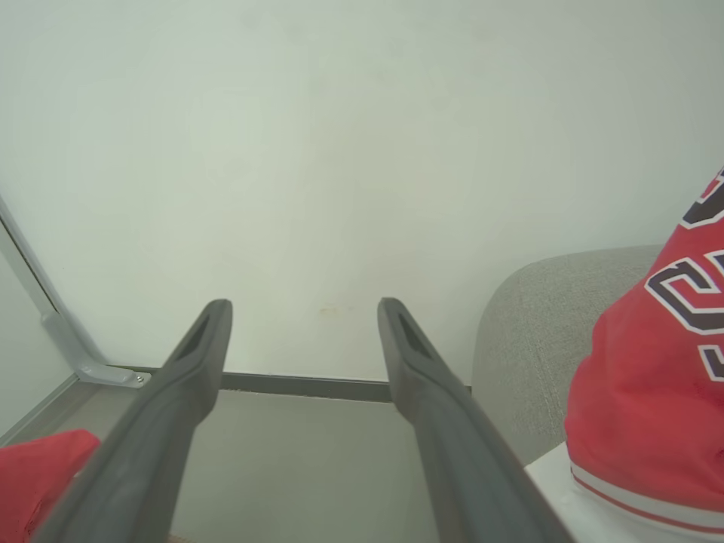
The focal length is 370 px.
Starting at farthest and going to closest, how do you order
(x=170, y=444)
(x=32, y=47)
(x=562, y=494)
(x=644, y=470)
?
1. (x=32, y=47)
2. (x=562, y=494)
3. (x=644, y=470)
4. (x=170, y=444)

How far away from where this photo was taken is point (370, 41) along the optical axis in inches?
17.59

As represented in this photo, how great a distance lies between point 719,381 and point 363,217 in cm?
42.6

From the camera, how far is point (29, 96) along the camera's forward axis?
555mm

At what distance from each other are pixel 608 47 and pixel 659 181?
0.522 ft

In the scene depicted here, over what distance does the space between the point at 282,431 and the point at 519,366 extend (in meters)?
0.505

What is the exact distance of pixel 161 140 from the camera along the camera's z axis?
0.552 metres

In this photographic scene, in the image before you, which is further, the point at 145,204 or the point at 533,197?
the point at 145,204

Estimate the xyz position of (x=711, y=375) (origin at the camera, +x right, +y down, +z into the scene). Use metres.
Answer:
(0.158, 0.047, 0.176)

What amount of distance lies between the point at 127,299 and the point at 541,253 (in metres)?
0.765

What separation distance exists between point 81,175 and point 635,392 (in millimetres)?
788

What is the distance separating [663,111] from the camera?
0.427m

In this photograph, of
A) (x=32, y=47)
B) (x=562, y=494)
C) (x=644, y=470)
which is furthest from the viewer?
(x=32, y=47)

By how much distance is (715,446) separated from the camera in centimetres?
16.2

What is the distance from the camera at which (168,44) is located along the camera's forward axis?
482 millimetres

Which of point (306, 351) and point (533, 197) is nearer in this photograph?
point (533, 197)

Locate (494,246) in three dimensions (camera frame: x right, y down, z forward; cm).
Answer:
(17.8, -3.3, 53.3)

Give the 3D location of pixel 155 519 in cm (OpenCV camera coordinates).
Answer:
(-3.5, 4.3, 5.7)

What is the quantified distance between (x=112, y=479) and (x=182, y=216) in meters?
0.628

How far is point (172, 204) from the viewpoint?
60.0 centimetres

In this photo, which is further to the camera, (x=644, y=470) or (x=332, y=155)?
(x=332, y=155)

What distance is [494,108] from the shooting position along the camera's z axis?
457 millimetres

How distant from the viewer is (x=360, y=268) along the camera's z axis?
23.19 inches
